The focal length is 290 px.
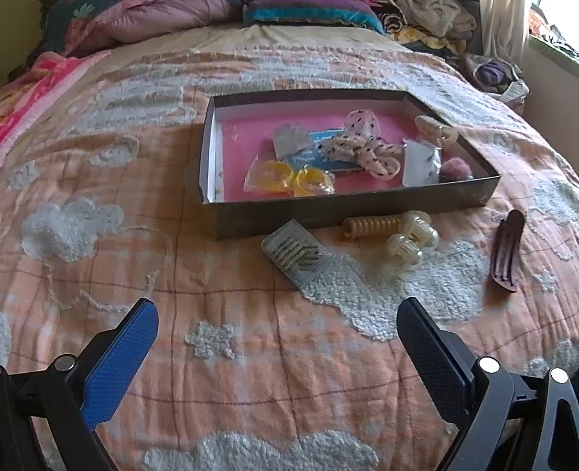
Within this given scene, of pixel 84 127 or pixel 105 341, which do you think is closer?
pixel 105 341

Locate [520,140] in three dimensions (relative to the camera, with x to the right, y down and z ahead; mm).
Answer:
(410, -159, 379)

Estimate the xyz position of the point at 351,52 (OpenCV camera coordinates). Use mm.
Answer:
(170, -482, 662)

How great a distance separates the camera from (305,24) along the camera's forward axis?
99.6 cm

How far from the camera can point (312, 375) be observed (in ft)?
0.574

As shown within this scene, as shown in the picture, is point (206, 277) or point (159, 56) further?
point (159, 56)

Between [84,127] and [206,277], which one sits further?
[84,127]

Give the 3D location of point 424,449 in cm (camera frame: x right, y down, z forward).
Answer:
(9.6, 15.1, 15.0)

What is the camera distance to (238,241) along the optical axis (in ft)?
0.781

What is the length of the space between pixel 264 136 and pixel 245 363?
0.871 ft

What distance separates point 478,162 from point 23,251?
512 millimetres

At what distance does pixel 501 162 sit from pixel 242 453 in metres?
0.457

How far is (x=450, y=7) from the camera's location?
1193 millimetres

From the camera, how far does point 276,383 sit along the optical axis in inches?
6.74

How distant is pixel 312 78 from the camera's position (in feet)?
1.582

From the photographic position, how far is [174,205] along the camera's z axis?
26.3 centimetres

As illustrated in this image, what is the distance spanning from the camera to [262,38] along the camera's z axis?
0.805 m

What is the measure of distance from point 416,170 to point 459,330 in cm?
16.5

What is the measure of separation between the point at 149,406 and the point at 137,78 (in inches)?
25.21

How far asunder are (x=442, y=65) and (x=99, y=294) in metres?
0.919

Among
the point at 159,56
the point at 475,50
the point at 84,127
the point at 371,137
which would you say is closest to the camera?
the point at 371,137

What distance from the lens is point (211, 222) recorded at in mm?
222

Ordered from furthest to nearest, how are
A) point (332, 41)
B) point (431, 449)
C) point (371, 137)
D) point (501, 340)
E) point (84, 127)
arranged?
point (332, 41), point (84, 127), point (371, 137), point (501, 340), point (431, 449)
